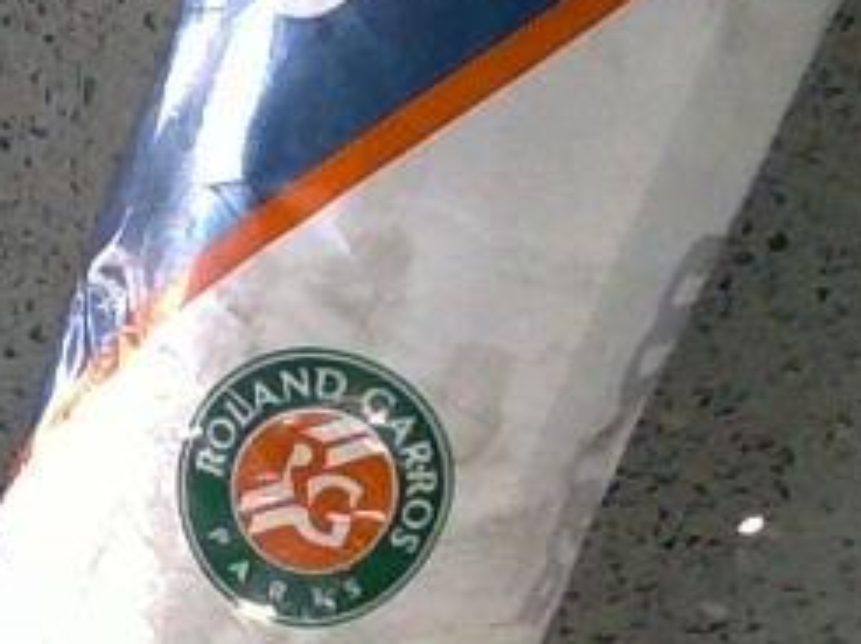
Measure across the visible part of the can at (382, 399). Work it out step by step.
Actual size ≈ 6.3 cm
Edges: (79, 291), (606, 479)
Size in pixels = √((606 - 79)² + (479 - 291)²) = 560 px
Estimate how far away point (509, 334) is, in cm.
14.1
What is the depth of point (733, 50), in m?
0.137
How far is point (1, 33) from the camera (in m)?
0.236
